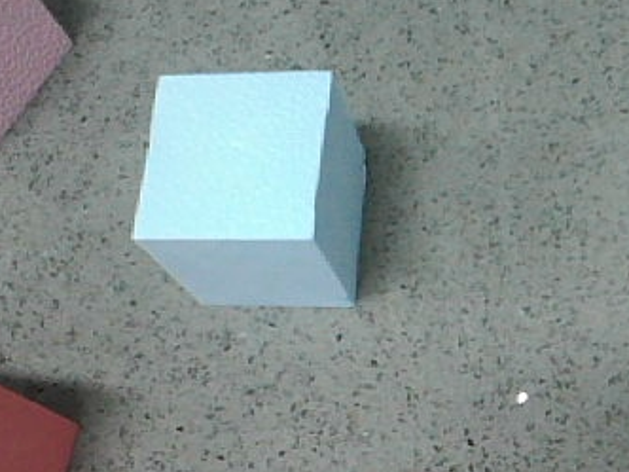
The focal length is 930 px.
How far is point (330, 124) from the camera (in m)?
0.300
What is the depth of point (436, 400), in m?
0.322
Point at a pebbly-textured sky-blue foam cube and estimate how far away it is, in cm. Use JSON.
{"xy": [252, 186], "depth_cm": 28.9}
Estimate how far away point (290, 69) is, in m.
0.379
